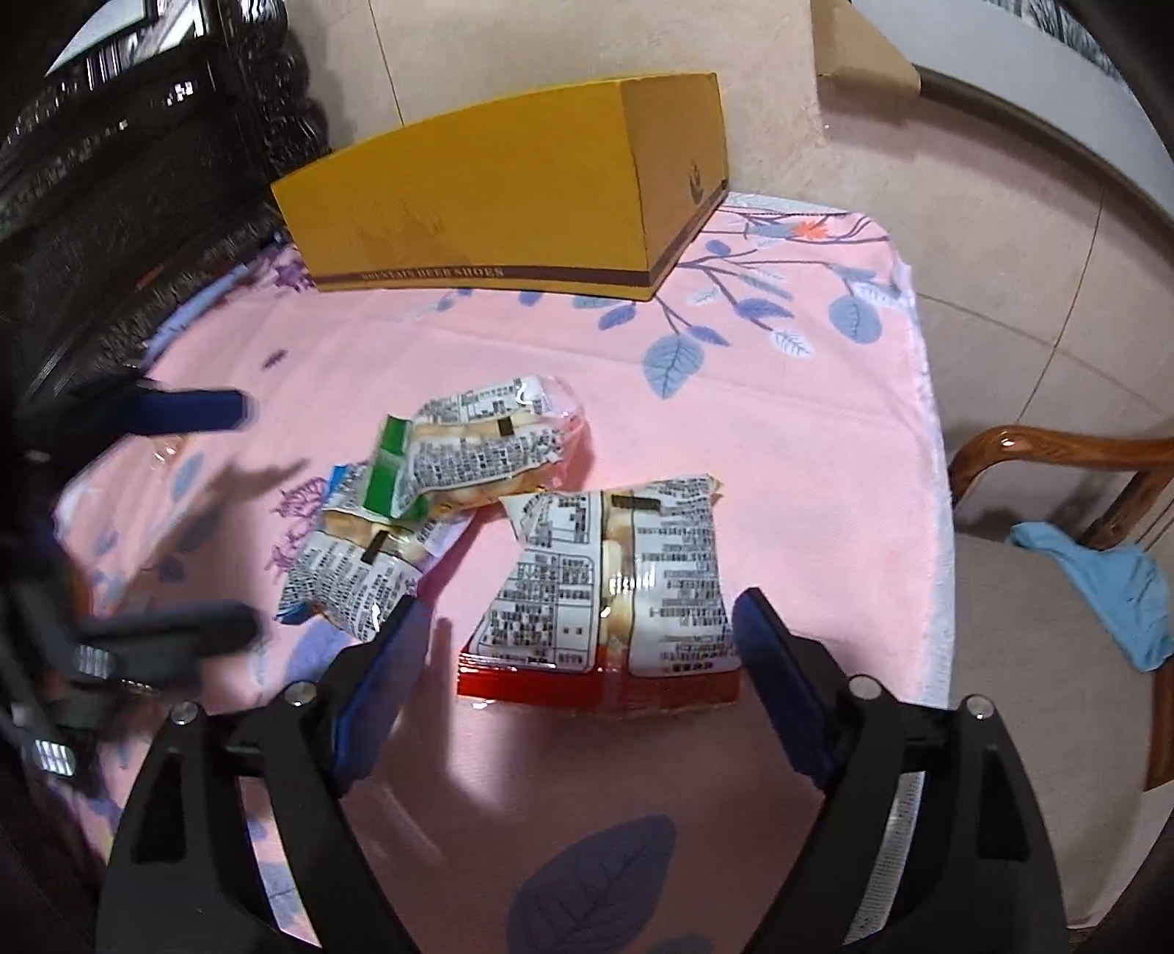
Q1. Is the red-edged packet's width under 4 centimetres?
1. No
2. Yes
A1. 1

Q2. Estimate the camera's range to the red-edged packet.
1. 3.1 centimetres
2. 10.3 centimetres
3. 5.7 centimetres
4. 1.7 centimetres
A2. 2

